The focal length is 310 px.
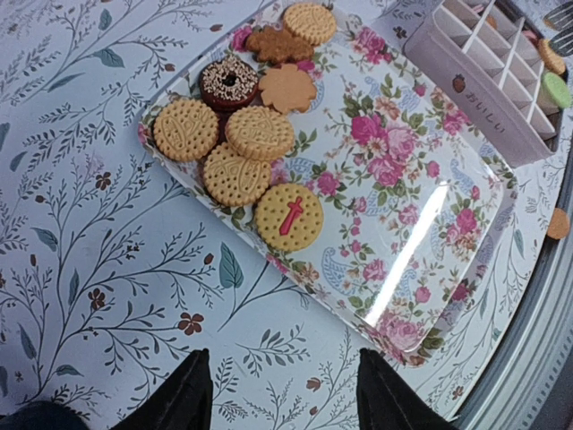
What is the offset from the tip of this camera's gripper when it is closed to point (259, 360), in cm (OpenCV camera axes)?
(-1.8, 5.9, 11.3)

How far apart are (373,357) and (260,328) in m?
0.14

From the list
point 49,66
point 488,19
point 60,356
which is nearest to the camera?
point 60,356

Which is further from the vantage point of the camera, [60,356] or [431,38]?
[431,38]

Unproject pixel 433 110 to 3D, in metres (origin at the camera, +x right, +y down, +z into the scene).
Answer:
(0.140, -0.093, 0.251)

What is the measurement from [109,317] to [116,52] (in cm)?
22.4

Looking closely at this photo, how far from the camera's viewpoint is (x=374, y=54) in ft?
0.82

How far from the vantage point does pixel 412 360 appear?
8.27 inches

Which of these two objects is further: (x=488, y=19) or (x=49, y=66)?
(x=488, y=19)

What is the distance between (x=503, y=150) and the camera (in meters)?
0.25

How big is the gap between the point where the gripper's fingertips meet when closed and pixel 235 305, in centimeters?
12.2

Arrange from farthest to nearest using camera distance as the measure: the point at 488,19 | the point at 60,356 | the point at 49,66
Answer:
the point at 488,19, the point at 49,66, the point at 60,356

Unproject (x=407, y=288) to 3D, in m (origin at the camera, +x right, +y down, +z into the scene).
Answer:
(0.100, 0.063, 0.226)

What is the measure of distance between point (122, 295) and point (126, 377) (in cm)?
6.7

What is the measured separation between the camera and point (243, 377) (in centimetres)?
20.3

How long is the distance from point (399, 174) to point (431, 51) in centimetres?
11.9

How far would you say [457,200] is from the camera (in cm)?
24.3

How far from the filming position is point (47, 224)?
0.640 feet

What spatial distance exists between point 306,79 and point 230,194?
107mm

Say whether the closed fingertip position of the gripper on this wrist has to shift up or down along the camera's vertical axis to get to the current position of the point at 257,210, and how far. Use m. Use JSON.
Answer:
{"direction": "up", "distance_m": 0.052}

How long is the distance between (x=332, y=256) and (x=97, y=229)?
17.9 centimetres

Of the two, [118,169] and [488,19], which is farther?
[488,19]

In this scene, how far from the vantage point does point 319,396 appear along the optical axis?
0.21 meters

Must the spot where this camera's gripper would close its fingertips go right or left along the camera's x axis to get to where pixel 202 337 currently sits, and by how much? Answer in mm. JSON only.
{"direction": "left", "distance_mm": 59}

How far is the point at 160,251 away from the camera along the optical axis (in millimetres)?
207

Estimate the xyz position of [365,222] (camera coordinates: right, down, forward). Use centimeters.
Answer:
(6.2, 0.9, 22.7)

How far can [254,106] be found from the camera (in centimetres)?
22.1
